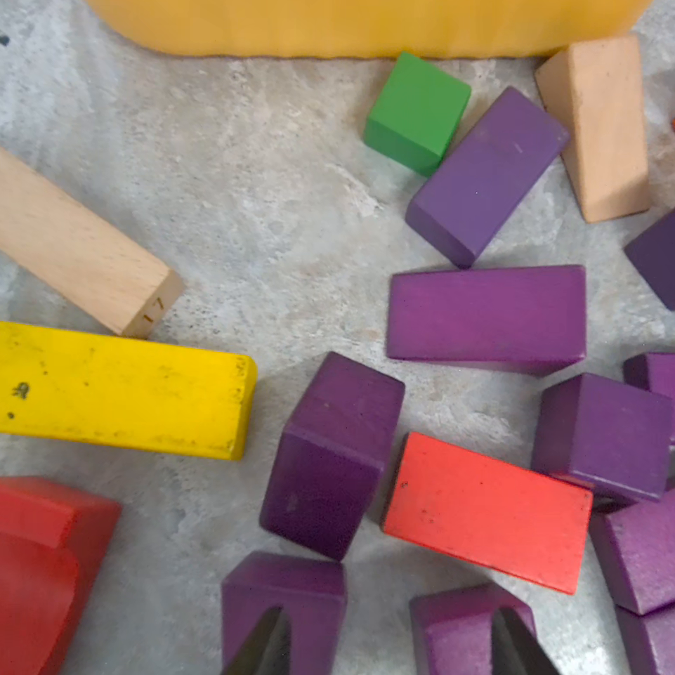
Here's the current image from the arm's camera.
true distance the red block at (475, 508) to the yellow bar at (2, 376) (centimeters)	14
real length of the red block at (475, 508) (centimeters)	6
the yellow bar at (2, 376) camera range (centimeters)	13
